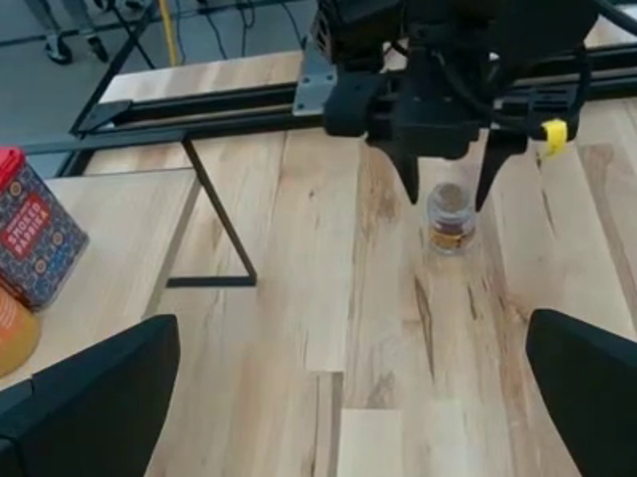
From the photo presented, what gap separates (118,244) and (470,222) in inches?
11.37

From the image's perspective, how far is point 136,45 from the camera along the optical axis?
99.31 inches

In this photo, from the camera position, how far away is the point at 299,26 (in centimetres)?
238.1

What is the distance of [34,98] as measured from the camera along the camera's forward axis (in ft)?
7.88

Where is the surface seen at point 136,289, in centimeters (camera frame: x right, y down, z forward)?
(-11.3, 3.2, 31.9)

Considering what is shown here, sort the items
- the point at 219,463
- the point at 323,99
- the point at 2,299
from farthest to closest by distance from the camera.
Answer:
the point at 323,99, the point at 219,463, the point at 2,299

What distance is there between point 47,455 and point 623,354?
0.09 m

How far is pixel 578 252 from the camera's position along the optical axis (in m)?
0.45

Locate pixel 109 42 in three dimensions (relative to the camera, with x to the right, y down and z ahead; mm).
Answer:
(-1062, -996, 2619)

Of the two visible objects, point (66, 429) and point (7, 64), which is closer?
point (66, 429)

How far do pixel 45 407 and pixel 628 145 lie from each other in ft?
1.92

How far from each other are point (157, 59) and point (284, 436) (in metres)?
2.40

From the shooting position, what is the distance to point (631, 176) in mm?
495

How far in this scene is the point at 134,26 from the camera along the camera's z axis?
2652 mm

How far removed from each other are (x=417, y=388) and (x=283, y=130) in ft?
1.23

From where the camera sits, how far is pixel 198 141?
0.67 m

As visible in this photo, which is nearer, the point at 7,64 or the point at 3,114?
the point at 3,114

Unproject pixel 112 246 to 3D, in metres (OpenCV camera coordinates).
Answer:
(-0.140, 0.005, 0.348)

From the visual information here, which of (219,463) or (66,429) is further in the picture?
(219,463)

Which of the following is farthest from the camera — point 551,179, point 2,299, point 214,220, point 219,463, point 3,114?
point 3,114

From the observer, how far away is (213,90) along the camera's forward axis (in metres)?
0.73

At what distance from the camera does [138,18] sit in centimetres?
271.5

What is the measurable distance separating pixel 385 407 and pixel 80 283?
236 millimetres
